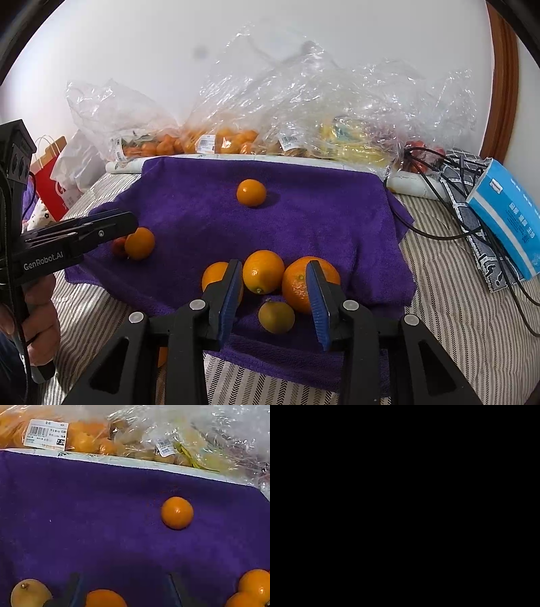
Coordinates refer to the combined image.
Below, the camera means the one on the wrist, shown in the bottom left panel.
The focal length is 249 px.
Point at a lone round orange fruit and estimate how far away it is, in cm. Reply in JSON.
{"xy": [177, 512], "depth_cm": 23.2}
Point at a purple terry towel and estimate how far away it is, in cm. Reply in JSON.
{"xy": [65, 518], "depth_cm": 21.4}
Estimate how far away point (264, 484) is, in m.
0.320
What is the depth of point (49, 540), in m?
0.192
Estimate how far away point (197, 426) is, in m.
0.338
